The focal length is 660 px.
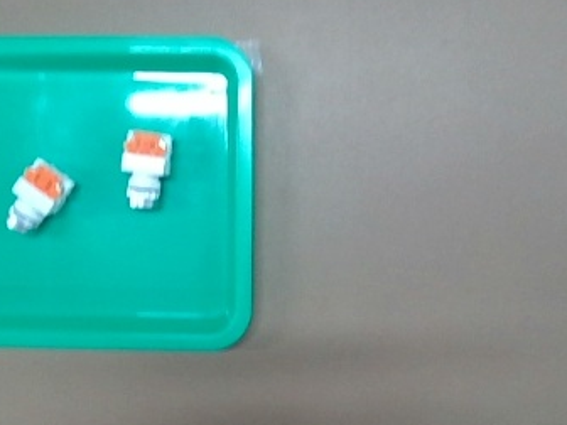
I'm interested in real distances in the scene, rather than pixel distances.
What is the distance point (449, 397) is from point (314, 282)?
0.519 feet

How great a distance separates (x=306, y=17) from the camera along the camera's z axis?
56.8 cm

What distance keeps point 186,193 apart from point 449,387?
0.950 ft

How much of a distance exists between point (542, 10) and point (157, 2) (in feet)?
1.077

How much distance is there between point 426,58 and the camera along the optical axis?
1.856 feet

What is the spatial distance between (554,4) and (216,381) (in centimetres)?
43.8

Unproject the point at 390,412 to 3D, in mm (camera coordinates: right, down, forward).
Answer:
(96, 179, 578)

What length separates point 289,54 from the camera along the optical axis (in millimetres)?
570

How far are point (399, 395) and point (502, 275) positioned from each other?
13.9 centimetres

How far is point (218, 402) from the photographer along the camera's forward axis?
583 mm

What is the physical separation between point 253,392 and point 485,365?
207 mm

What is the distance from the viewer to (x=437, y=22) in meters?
0.564

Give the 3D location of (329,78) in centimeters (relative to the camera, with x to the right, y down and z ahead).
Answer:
(4.0, -11.5, 56.9)

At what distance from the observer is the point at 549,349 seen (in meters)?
0.571

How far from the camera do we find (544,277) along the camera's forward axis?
56.9 cm

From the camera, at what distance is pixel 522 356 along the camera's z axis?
1.878 ft

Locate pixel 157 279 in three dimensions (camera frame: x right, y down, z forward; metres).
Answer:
(-0.112, 0.060, 0.580)

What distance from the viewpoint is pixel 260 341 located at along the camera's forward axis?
0.580 metres
